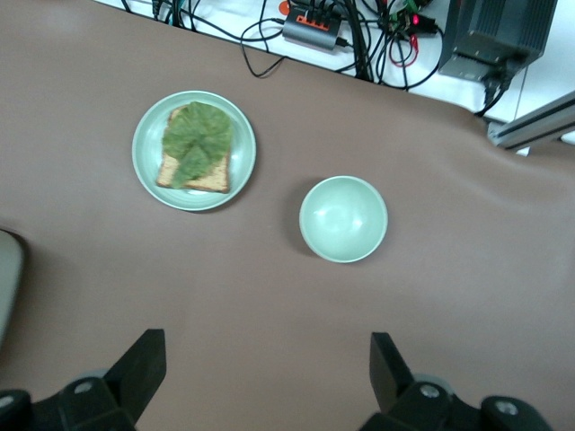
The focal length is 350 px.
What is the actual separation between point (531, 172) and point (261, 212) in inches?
18.95

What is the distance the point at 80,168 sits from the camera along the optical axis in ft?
1.905

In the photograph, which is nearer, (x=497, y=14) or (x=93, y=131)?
(x=497, y=14)

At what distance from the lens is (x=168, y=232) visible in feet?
1.906

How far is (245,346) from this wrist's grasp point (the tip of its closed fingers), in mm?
441

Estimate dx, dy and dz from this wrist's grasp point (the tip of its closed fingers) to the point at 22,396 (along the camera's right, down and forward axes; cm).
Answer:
(-6.7, -1.1, -6.5)

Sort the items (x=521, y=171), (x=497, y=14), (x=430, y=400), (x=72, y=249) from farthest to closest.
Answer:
(x=521, y=171)
(x=72, y=249)
(x=497, y=14)
(x=430, y=400)

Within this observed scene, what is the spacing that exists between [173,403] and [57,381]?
192 millimetres

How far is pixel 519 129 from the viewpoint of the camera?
547mm

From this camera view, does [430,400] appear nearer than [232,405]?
Yes

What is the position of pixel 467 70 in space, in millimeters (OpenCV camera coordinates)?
(306, -258, 597)

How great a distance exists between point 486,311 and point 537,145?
1.015 ft

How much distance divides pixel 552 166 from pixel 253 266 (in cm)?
55.7

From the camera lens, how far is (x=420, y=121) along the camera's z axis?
609mm

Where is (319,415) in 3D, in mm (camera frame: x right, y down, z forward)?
(48, 325, 573)

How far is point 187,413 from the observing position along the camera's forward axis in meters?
0.564

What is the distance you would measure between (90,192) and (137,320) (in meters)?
0.227

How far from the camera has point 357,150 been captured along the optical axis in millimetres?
601

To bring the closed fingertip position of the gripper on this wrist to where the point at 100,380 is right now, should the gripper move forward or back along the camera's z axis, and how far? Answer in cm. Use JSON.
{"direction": "back", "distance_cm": 5.3}

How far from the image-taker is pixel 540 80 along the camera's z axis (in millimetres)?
622

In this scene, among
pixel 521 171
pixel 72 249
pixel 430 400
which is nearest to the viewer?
pixel 430 400

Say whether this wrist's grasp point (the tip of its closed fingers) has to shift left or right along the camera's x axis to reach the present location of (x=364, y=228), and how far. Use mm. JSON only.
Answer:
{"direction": "right", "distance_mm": 132}

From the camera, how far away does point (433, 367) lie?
0.585 meters

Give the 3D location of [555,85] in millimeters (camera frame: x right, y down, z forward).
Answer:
(478, -241, 622)

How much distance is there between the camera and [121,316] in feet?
1.869

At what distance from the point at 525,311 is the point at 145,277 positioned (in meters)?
0.649
